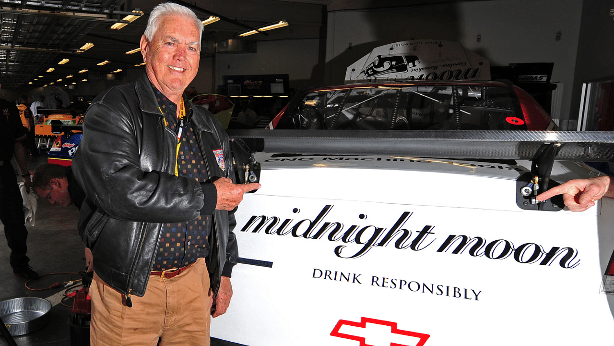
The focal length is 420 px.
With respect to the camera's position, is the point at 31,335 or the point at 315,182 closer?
the point at 315,182

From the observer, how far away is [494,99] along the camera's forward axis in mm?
2768

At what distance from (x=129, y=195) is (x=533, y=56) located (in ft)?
34.4

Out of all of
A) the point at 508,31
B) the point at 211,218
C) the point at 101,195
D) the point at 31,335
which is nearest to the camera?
the point at 101,195

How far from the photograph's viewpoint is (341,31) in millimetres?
10641

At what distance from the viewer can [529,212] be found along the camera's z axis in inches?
49.5

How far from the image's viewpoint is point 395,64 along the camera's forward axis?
390cm

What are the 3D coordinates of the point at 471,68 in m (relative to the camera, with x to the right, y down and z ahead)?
(1.63, -1.03, 4.14)

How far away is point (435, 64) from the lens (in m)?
4.08

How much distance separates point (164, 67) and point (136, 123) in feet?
0.78

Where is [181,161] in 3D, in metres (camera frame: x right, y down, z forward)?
(-0.46, -0.04, 1.53)

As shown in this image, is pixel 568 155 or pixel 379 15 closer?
pixel 568 155

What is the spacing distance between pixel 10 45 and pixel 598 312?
17105mm

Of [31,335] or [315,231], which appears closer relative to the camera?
[315,231]

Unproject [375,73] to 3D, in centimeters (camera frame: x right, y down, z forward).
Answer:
(65, -94, 397)

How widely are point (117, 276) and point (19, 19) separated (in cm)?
1052

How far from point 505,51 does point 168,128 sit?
1010cm

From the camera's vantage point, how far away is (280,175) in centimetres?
151

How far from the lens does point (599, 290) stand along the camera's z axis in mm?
1212

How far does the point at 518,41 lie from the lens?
9.65 metres

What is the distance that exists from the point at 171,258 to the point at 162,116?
506 mm

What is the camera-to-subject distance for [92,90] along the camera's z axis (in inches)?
1571

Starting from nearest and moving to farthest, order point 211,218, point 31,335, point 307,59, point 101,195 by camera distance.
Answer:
point 101,195 → point 211,218 → point 31,335 → point 307,59
